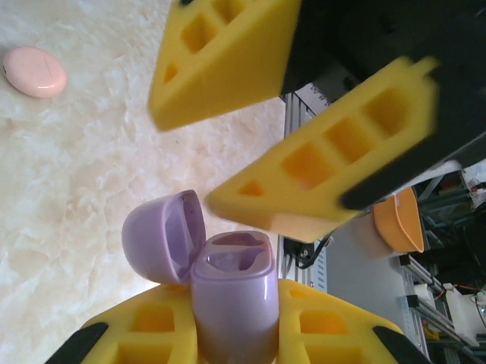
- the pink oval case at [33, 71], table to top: 2.2 cm.
